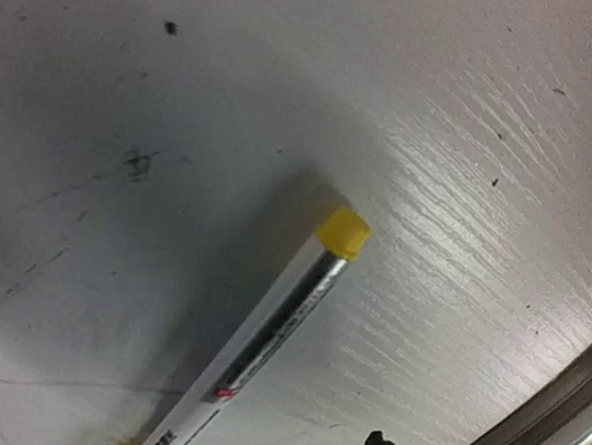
1. Out of the surface at (x=16, y=32) and the surface at (x=217, y=367), which is closer in?
(A) the surface at (x=217, y=367) (B) the surface at (x=16, y=32)
B
2. Out of the surface at (x=559, y=376) and the surface at (x=365, y=186), which is closer in?
(A) the surface at (x=365, y=186) (B) the surface at (x=559, y=376)
A
3. Out of the surface at (x=128, y=207) and the surface at (x=503, y=372), which is closer in?
(A) the surface at (x=503, y=372) (B) the surface at (x=128, y=207)
B
